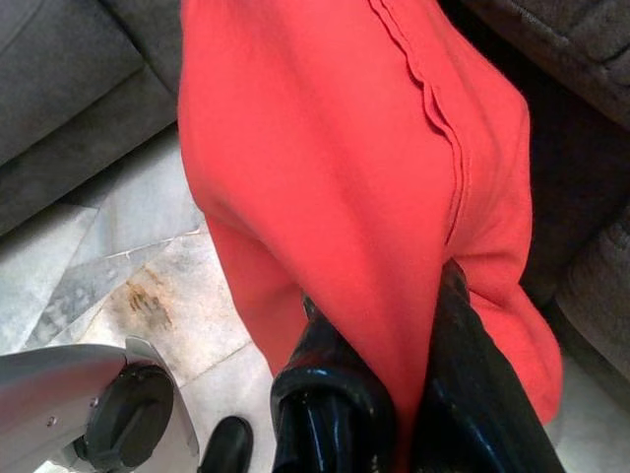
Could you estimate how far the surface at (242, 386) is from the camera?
roughly 62 centimetres

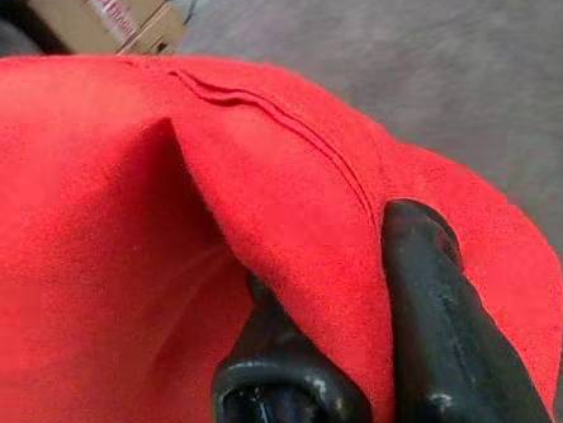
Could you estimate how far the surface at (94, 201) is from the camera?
roughly 7 centimetres

